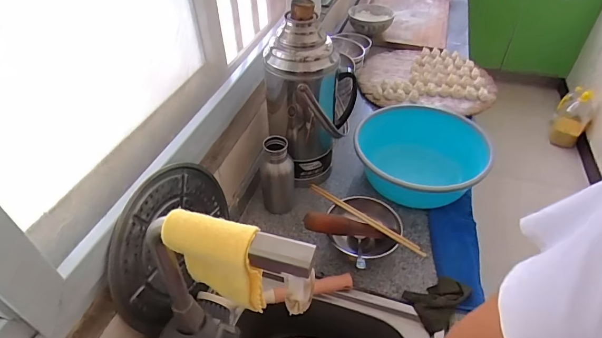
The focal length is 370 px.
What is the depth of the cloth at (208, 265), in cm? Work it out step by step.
Opposite edges: (160, 231), (259, 231)
Physical size ~ 10.8 cm
Size in the image = 259 - 160 = 99 px
Distance from the camera = focal length * physical size / size in the image = 370 * 10.8 / 99 = 40.4 cm
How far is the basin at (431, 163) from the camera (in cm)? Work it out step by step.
Opposite edges: (355, 152), (492, 152)
Physical size ~ 31.8 cm
Size in the image = 492 - 355 = 137 px
Distance from the camera = focal length * physical size / size in the image = 370 * 31.8 / 137 = 85.9 cm
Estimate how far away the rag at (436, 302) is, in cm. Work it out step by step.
Opposite edges: (421, 323), (470, 288)
Physical size ~ 10.7 cm
Size in the image = sqrt((470 - 421)**2 + (323 - 288)**2) = 60 px
Distance from the camera = focal length * physical size / size in the image = 370 * 10.7 / 60 = 66.0 cm
